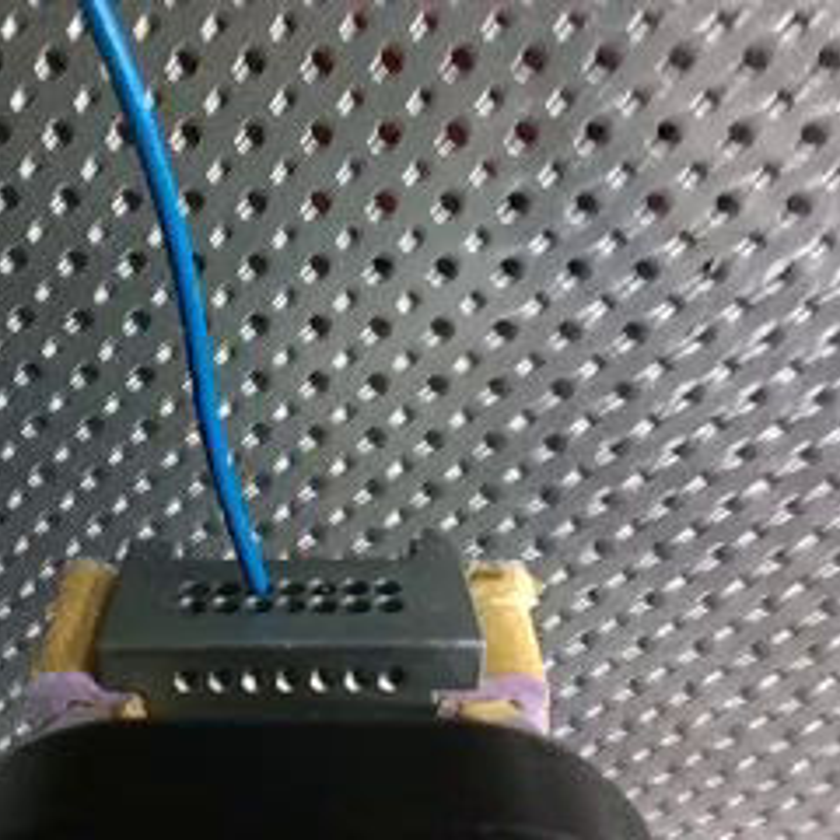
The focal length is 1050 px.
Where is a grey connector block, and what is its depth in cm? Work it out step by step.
Pixel: (341, 645)
Endpoints: (98, 634), (476, 624)
Span in pixels = sqrt((476 - 98)**2 + (634 - 624)**2) = 378 px
Physical span ~ 4.0 cm
Depth = focal length * physical span / span in pixels = 1050 * 4.0 / 378 = 11.1 cm
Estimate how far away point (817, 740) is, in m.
0.398
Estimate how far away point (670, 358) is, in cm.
33.7
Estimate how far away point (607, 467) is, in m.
0.357
